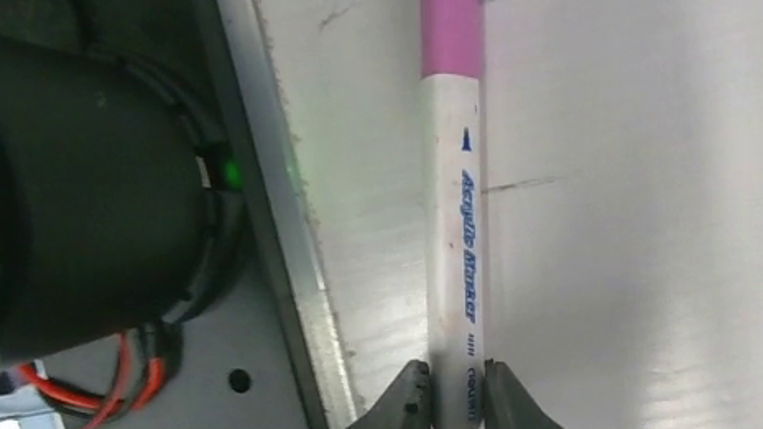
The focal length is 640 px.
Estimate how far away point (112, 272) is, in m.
0.12
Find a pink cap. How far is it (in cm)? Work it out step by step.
Position in the image: (453, 36)
Edge pixels: (421, 0), (479, 0)
Span in the image = 479 - 421 = 58 px
Actual span ~ 1.2 cm
Depth = focal length * actual span / span in the image = 640 * 1.2 / 58 = 13.2 cm
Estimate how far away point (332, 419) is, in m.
0.16
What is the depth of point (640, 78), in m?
0.13
